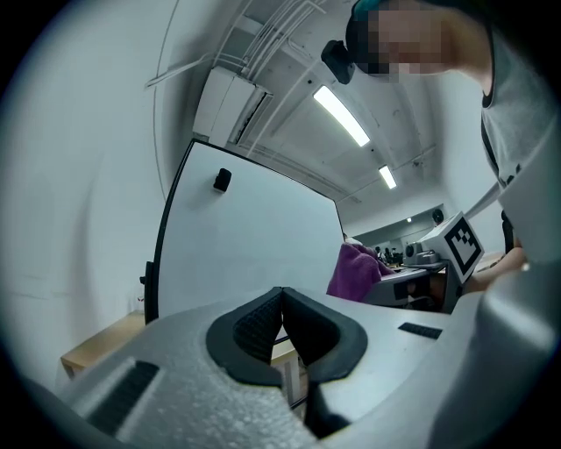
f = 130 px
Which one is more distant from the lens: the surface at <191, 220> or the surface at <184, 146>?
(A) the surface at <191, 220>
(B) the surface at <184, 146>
B

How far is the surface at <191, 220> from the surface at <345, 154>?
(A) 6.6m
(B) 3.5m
B

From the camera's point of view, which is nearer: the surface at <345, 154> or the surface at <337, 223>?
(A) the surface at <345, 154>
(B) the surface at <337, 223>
B

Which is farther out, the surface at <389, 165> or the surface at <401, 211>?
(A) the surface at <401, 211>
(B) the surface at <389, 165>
A

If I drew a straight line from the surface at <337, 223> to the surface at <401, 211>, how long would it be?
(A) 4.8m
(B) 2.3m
A

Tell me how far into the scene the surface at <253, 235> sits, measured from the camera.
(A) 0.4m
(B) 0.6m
B

